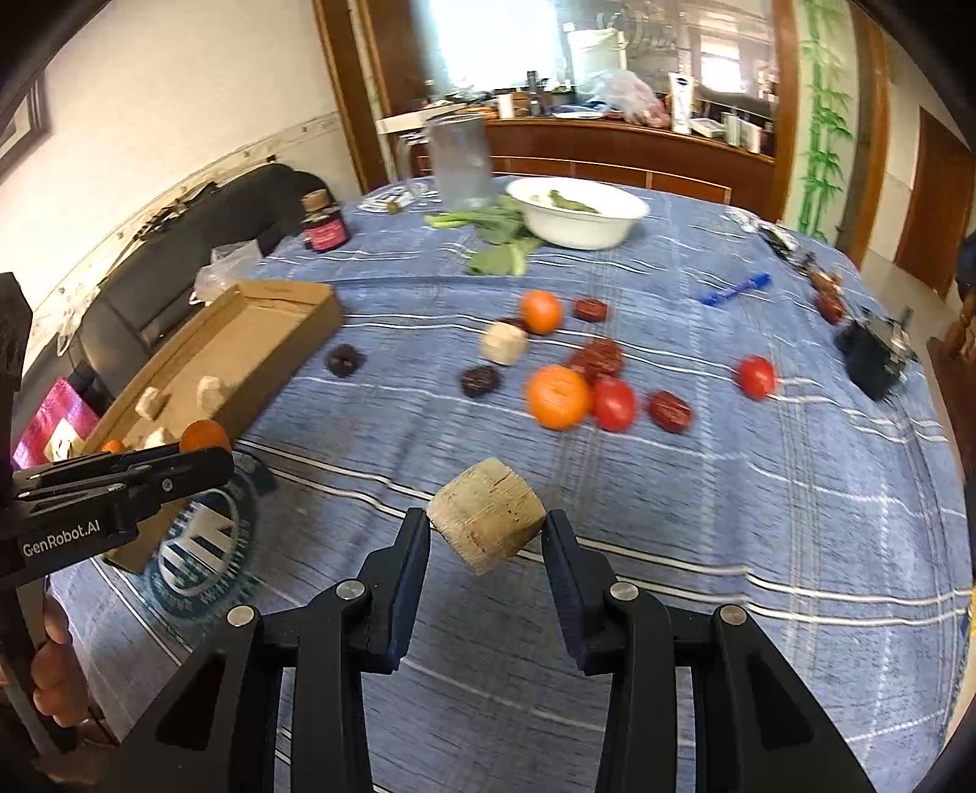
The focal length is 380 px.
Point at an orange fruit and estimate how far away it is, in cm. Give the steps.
Pixel: (557, 392)
Opposite edges: (526, 397), (591, 397)
Size in the image = 591 - 526 = 65 px
Real size: about 3.7 cm
Distance = focal length * real size / size in the image = 380 * 3.7 / 65 = 21.6 cm
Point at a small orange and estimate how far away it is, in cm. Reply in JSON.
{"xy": [205, 433], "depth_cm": 14.4}
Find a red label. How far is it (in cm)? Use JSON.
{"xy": [330, 235], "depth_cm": 44.8}
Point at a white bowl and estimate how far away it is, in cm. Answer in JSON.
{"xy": [560, 227], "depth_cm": 33.1}
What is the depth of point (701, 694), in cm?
5.2
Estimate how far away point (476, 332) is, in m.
0.289
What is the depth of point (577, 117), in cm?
69.2
